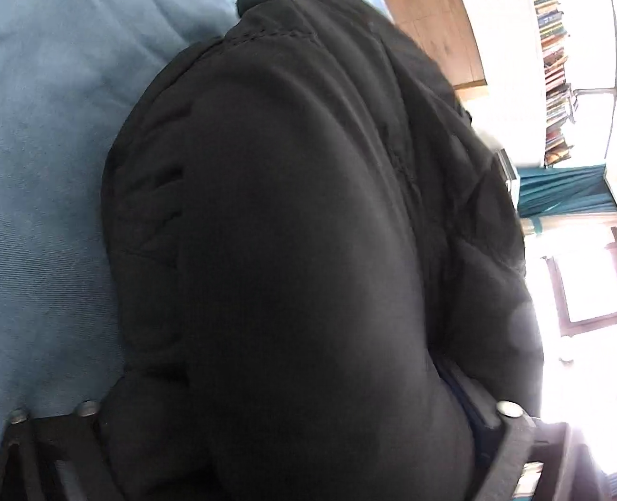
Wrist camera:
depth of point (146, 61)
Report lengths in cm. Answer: 9.9 centimetres
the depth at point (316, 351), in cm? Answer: 5.8 centimetres
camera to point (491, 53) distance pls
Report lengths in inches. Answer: 41.3 inches
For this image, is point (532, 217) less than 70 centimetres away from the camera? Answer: No
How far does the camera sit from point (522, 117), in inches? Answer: 52.4 inches
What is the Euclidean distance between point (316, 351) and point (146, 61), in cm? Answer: 14.0 centimetres
